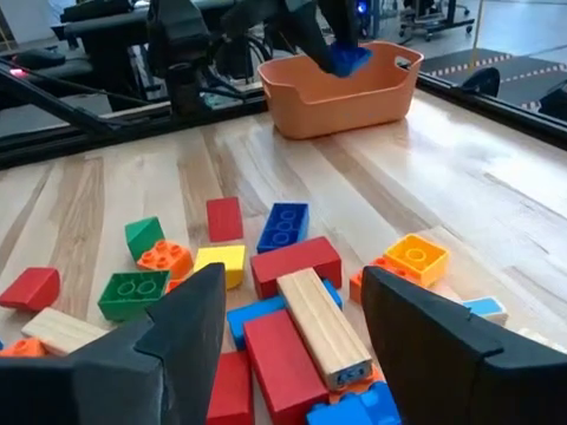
**Question:** Suppose the blue block seen at x=285, y=230 is to be moved into the green block seen at x=143, y=231's column of the photo. Is the needed shift toward the left?
**Answer:** Yes

**Question:** Which direction should a lid resting on the green block seen at x=143, y=231 be shifted in the image to cover the blue block seen at x=285, y=230 instead, left or right?
**Answer:** Right

**Question:** If the camera moved only as far as the red block seen at x=293, y=387 is away, would it still fall short of the green block seen at x=143, y=231?
**Answer:** Yes

**Question:** Suppose a haze effect is added that grows stronger toward the top of the picture; which of the blue block seen at x=285, y=230 or the red block seen at x=293, y=387 looks hazier?
**Answer:** The blue block

